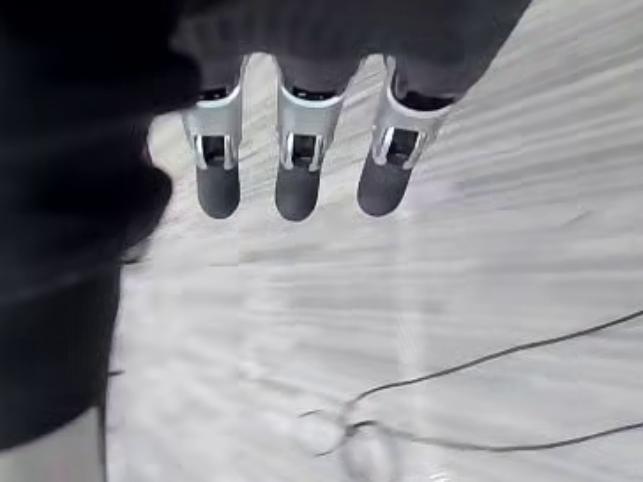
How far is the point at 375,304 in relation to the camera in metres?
0.895

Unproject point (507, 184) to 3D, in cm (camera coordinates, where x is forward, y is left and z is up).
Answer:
(68.1, -21.0, 6.1)

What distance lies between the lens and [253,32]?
9.2 centimetres

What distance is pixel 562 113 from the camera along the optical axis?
24.65 inches

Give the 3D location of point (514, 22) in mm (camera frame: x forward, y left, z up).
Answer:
(108, -33, 38)

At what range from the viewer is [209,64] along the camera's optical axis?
0.100 metres

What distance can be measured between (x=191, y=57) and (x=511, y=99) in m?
0.644

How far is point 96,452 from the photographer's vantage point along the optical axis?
87 mm

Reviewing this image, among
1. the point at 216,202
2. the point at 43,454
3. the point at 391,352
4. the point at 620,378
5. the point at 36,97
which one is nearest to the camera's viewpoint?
the point at 36,97

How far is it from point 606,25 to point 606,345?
12.45 inches

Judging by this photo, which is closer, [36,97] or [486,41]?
[36,97]

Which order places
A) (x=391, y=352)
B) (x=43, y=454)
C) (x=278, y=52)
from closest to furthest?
1. (x=43, y=454)
2. (x=278, y=52)
3. (x=391, y=352)

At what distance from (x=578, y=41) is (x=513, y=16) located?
56.9cm

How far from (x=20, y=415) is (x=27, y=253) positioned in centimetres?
2.6

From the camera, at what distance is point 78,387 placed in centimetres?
7.4

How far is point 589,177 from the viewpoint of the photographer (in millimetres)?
613

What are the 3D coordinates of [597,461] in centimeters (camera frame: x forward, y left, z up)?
(64.1, -31.0, -25.3)

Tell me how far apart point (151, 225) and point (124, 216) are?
0.013 meters

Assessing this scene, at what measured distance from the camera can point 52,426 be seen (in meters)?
0.071

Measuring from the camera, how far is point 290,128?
157mm

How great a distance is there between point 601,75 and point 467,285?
27.5cm

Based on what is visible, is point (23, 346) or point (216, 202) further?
point (216, 202)

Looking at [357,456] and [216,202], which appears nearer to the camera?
[216,202]
